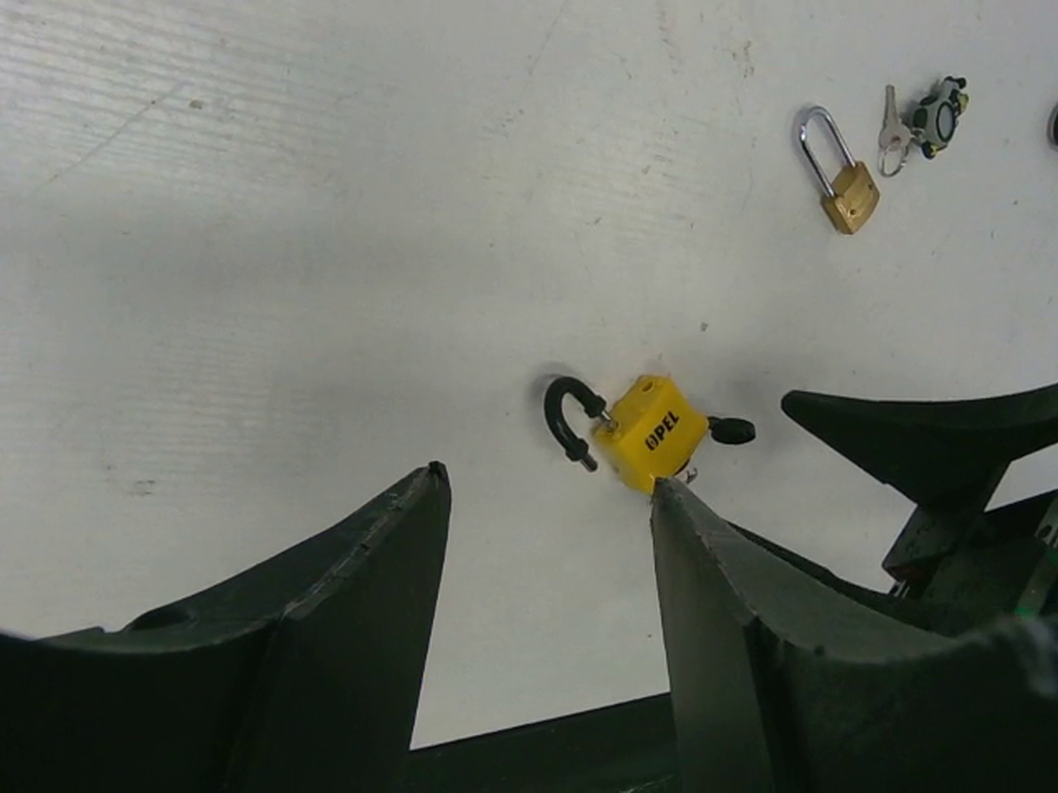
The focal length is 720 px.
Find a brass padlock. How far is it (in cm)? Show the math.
Location: (850, 194)
Edge pixels: (811, 107), (862, 226)
Size in pixels = √((862 − 811)² + (226 − 107)²) = 129 px
True size ≈ 7.0 cm
Distance = focal length × true size / size in pixels = 720 × 7.0 / 129 = 39.1 cm
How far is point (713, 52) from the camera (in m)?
0.325
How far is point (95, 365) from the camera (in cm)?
23.3
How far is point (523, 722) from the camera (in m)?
0.379
